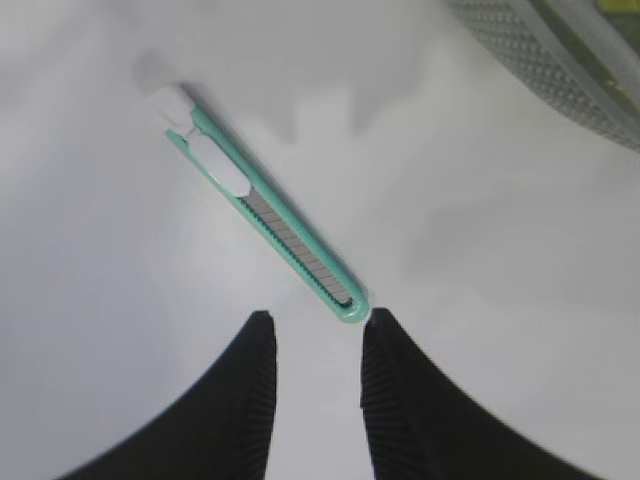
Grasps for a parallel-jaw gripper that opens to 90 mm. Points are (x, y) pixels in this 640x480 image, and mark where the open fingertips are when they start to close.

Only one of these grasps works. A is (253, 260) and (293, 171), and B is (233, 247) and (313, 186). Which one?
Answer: B

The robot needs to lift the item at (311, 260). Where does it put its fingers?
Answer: [[235, 244], [308, 186]]

